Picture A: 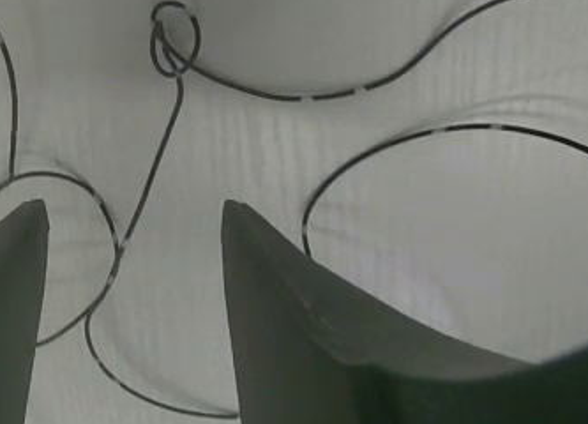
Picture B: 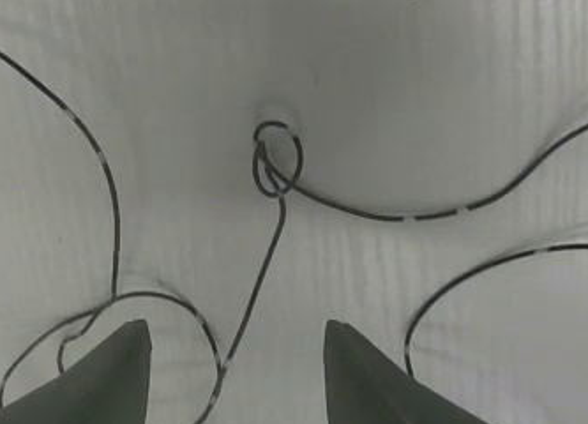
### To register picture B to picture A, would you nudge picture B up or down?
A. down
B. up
B

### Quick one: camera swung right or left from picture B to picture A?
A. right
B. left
A

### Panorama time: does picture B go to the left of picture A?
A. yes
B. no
A

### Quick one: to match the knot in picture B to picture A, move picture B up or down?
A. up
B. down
A

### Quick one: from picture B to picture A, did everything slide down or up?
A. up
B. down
A

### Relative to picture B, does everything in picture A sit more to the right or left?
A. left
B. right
A

